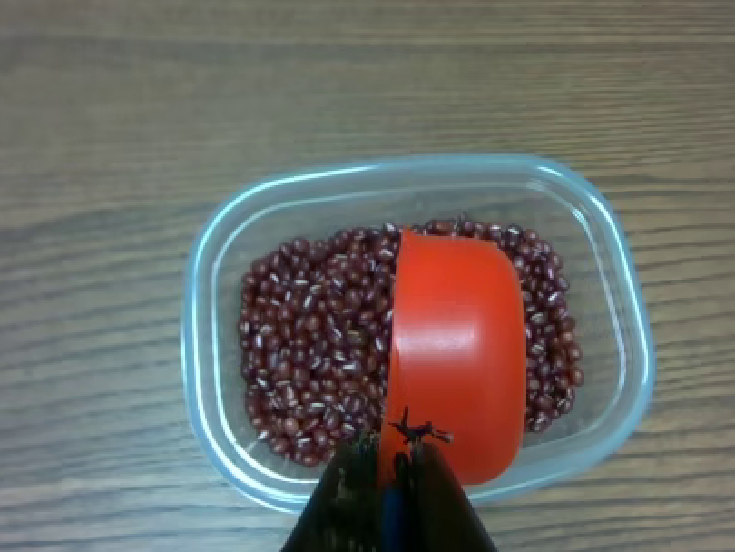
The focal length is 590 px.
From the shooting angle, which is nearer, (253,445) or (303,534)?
(303,534)

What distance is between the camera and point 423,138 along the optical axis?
30.1 centimetres

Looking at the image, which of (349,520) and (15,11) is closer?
(349,520)

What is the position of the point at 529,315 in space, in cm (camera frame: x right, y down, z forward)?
(6.6, 1.6, 23.8)

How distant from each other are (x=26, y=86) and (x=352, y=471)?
0.300 metres

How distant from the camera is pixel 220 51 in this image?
310mm

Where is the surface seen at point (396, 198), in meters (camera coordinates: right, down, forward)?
(0.011, -0.030, 0.225)

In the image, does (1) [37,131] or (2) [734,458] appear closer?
(2) [734,458]

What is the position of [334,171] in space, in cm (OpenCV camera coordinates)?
(-1.1, -3.8, 21.2)

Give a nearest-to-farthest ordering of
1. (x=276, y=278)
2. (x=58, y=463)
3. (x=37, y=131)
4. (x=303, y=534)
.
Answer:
(x=303, y=534) → (x=276, y=278) → (x=58, y=463) → (x=37, y=131)

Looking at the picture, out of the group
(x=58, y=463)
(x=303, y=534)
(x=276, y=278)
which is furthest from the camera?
(x=58, y=463)

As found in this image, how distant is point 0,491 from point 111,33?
0.222 metres

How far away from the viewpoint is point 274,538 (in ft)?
0.806

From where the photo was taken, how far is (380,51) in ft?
1.035

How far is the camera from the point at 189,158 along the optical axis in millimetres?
292

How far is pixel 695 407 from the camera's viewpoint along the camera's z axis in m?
0.268

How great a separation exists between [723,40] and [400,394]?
33.6 cm

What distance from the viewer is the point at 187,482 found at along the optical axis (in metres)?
0.250

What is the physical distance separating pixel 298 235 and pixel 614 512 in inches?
7.13

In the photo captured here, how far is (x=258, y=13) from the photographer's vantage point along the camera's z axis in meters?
0.318

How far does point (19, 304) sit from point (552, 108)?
27.6cm

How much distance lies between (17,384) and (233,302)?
116 mm

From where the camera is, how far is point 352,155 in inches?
11.69
